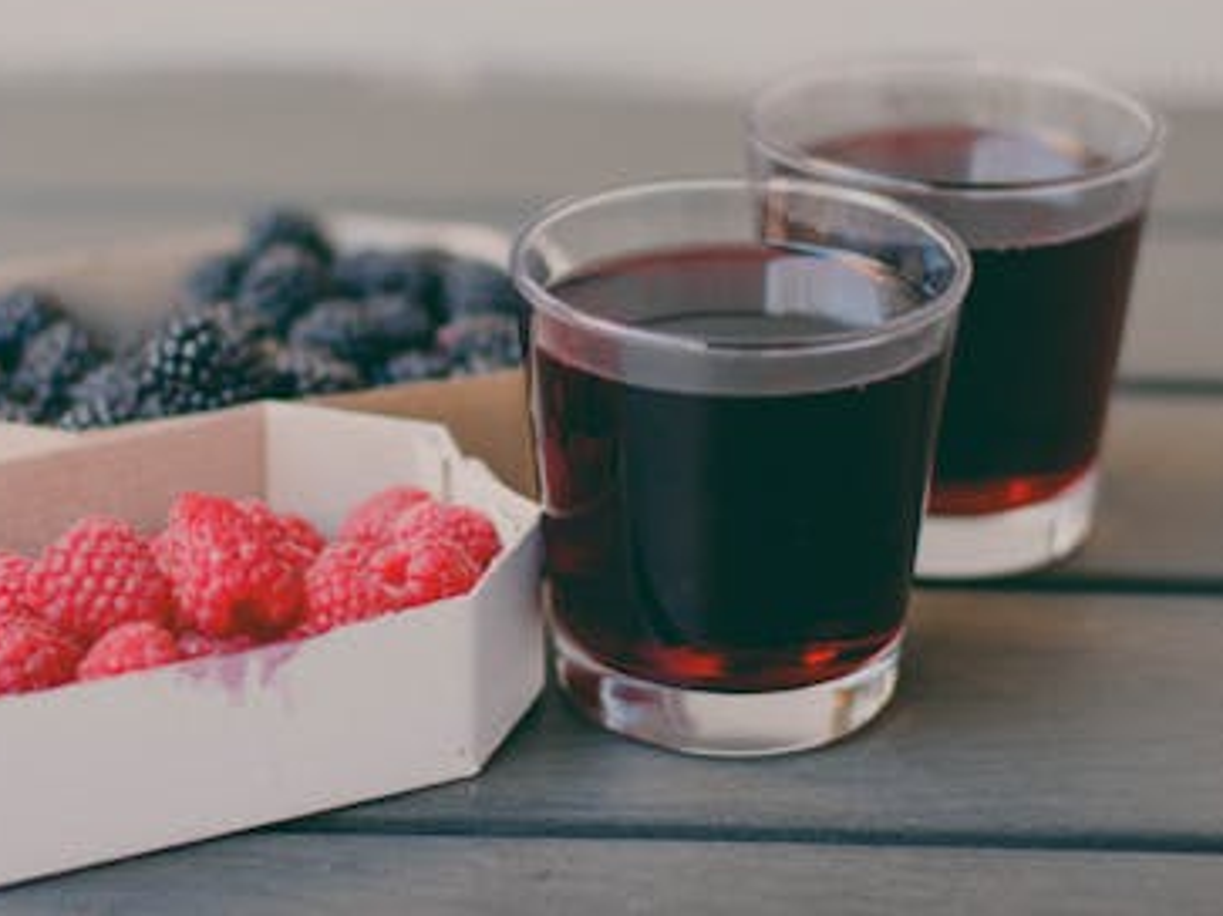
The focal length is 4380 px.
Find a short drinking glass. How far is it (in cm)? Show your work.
Location: (736, 452)
Edges: (722, 749), (742, 183)
Size in the image = √((742 - 722)² + (749 - 183)²) = 566 px
Real size ≈ 9.4 cm
Distance = focal length · real size / size in the image = 4380 · 9.4 / 566 = 72.7 cm
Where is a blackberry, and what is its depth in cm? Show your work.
Location: (203, 362)
Edges: (136, 362), (271, 362)
Size in the image = 271 - 136 = 135 px
Real size ≈ 2.5 cm
Distance = focal length · real size / size in the image = 4380 · 2.5 / 135 = 81.1 cm
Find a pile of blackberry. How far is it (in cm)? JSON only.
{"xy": [224, 338], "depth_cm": 79.8}
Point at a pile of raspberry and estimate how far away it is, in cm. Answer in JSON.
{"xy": [122, 594], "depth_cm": 71.1}
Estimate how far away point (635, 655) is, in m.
0.73
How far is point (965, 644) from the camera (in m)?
0.77
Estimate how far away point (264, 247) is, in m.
0.88
